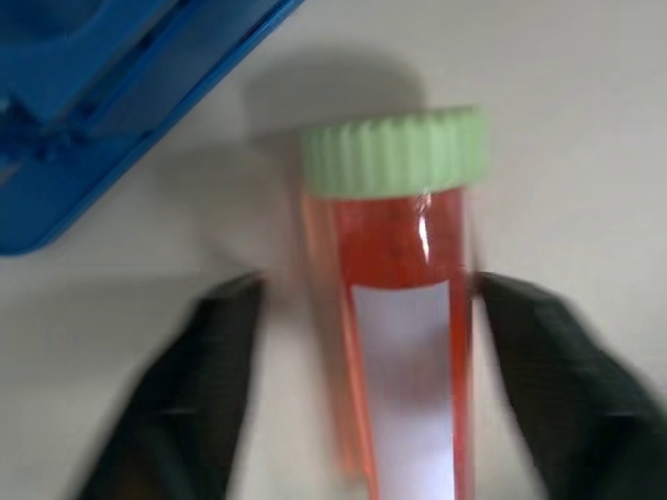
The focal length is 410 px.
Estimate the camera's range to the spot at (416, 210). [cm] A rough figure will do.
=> 8
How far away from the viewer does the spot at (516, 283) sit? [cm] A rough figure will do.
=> 9
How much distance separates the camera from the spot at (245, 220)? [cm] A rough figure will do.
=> 11
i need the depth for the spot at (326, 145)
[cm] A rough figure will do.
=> 8
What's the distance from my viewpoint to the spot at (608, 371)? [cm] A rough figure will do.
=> 6
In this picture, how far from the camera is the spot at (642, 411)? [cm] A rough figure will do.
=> 6
